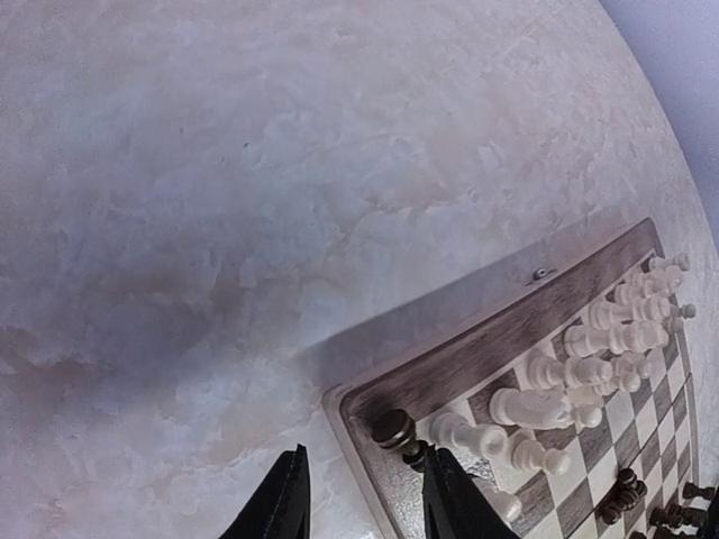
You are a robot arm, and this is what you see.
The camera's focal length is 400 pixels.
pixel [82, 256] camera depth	13.3 cm
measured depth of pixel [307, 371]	16.1 cm
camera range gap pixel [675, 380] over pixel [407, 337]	5.8 cm
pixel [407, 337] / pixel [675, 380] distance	24.5 cm
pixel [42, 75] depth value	13.2 cm
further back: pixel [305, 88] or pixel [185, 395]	pixel [305, 88]
